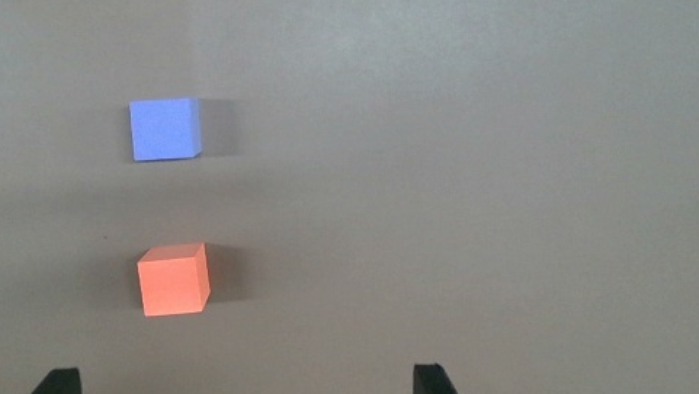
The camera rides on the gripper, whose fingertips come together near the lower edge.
From the end effector fingertips to the orange block at (173, 279) it is 450 mm.
